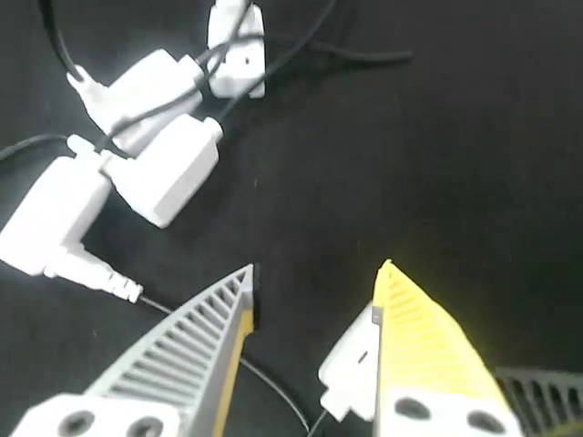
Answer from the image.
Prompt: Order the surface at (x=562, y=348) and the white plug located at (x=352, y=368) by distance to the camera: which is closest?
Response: the white plug located at (x=352, y=368)

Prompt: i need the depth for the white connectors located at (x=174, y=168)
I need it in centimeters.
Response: 18.2 centimeters

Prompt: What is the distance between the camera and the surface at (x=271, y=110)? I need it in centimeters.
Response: 22.6 centimeters

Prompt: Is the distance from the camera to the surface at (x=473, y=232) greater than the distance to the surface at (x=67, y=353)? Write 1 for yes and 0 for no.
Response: 1

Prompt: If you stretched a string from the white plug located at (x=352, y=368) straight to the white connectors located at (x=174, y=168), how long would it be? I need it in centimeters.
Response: 11.4 centimeters

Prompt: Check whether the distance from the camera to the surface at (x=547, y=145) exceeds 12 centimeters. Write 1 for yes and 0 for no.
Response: 1

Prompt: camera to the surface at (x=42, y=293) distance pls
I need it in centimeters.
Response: 18.6 centimeters

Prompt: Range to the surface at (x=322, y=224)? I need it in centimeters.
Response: 20.8 centimeters

